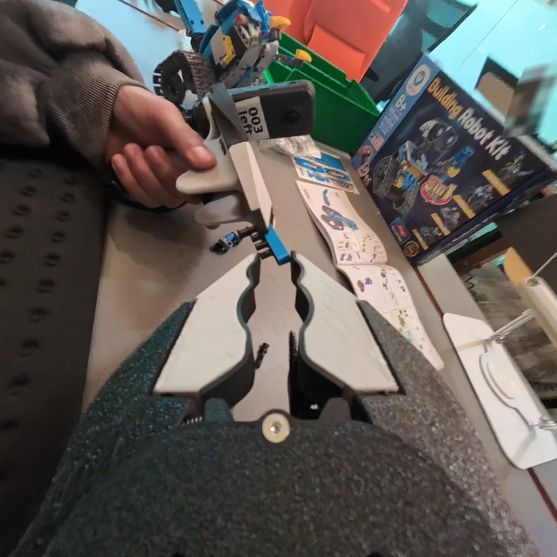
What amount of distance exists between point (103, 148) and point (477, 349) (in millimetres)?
599

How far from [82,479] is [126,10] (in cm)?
75.3

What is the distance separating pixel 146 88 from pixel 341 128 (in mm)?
479

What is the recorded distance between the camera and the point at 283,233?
1.111 ft

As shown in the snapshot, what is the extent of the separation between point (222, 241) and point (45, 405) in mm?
184

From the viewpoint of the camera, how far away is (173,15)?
557mm

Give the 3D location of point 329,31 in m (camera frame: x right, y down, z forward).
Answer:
(0.122, -0.594, 0.562)

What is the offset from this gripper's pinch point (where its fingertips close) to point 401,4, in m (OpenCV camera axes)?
(0.305, -0.660, 0.423)

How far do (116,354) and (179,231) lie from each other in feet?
0.450

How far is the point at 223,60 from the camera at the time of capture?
0.310m

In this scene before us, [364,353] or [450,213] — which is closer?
[364,353]

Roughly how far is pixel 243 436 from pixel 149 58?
59.6 cm

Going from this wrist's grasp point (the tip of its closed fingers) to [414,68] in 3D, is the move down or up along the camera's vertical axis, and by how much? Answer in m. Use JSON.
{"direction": "up", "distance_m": 0.385}

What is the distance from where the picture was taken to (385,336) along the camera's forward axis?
79mm

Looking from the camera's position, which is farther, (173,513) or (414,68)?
(414,68)

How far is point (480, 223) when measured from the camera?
1.246 feet

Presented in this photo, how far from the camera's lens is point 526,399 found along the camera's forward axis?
0.402m

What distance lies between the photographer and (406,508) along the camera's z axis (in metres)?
0.041

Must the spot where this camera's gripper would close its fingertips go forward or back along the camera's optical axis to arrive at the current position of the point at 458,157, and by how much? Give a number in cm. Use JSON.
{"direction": "forward", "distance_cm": 23.3}

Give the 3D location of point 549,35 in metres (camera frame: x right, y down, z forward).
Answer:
(3.263, -2.918, 2.810)

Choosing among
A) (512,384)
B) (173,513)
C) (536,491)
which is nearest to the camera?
(173,513)

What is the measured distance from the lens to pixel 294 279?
13.0cm

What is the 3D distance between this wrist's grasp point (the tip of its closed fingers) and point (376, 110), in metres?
0.647

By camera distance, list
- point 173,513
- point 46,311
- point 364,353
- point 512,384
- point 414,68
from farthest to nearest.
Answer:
point 414,68
point 512,384
point 46,311
point 364,353
point 173,513

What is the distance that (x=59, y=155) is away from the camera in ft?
0.709

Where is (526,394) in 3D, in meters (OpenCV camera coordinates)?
(0.437, 0.205, 0.412)

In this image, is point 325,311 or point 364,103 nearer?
point 325,311
